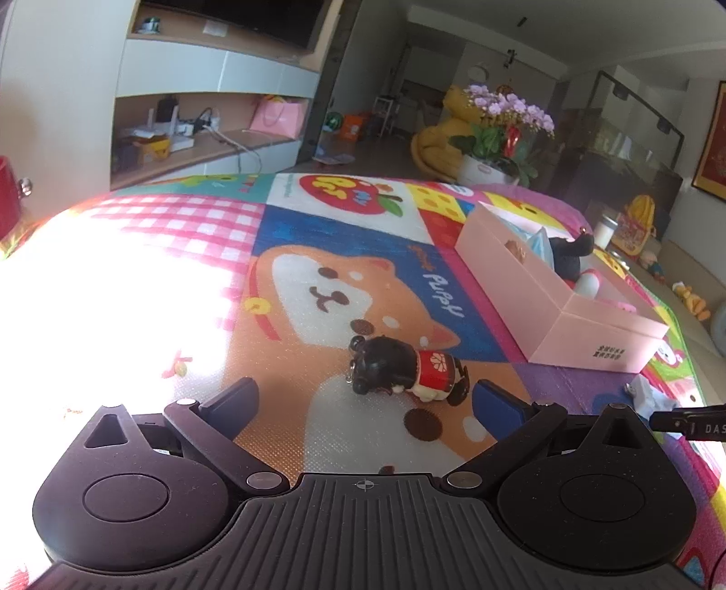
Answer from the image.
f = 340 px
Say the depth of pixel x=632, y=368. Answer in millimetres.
~279mm

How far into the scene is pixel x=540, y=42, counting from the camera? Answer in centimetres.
~352.6cm

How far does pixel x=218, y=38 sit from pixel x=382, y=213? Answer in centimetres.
~150.4cm

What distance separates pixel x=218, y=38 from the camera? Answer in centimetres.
~112.6cm

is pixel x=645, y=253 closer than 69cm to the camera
no

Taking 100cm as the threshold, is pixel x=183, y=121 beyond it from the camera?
yes

